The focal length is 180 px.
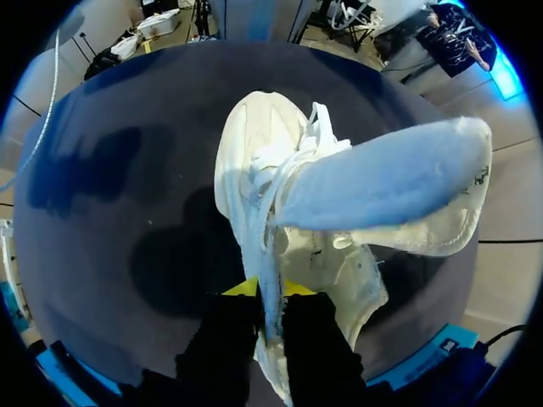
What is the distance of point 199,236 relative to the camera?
0.565 feet

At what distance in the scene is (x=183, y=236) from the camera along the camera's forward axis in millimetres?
169

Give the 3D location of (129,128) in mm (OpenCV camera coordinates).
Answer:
(-186, -105, 165)

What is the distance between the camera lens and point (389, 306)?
0.20 m

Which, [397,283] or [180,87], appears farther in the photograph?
[397,283]

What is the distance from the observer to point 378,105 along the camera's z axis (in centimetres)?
22.8

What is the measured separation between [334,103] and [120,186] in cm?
30.3

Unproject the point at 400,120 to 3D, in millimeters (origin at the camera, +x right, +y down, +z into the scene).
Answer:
(239, -159, 235)

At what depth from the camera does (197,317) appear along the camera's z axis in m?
0.16

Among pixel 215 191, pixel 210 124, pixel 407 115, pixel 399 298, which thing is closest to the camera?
pixel 215 191

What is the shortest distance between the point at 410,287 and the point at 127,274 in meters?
0.41

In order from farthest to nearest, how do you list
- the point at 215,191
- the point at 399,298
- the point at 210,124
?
the point at 399,298 → the point at 210,124 → the point at 215,191

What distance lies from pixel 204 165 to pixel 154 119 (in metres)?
0.10

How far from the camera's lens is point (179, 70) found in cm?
18.1

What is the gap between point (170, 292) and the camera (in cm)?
16.1

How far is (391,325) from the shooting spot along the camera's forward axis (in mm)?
201

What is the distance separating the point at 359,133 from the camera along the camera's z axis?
0.698 feet

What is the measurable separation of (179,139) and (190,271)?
14.7cm

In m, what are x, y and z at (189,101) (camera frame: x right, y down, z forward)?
(-0.101, -0.134, 0.181)

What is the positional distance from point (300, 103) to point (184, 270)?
242 millimetres

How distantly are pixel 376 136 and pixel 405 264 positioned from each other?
0.662 feet

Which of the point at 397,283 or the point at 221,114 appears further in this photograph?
the point at 397,283

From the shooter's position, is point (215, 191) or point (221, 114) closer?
point (215, 191)
